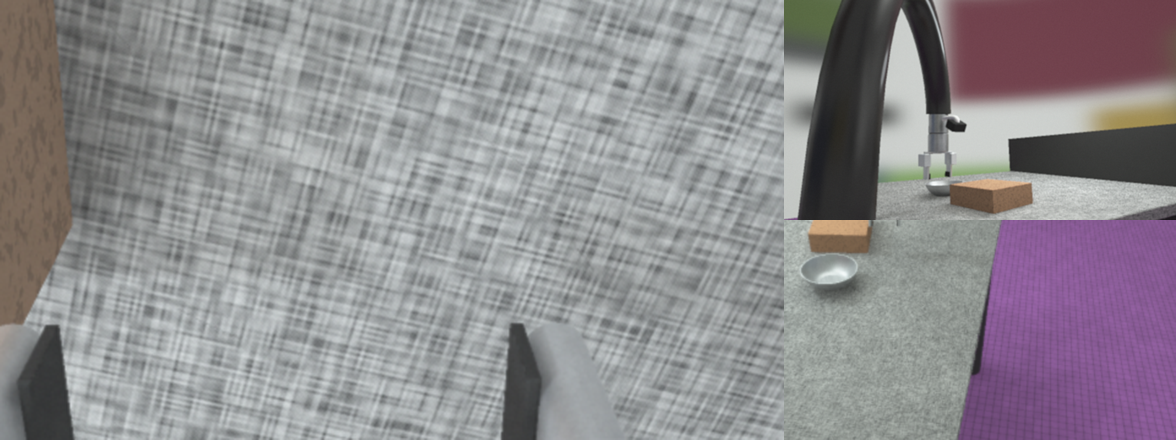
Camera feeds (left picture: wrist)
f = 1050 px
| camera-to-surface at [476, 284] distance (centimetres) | 24 |
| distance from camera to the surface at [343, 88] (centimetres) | 22 |
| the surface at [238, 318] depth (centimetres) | 24 |
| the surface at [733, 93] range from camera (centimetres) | 23 |
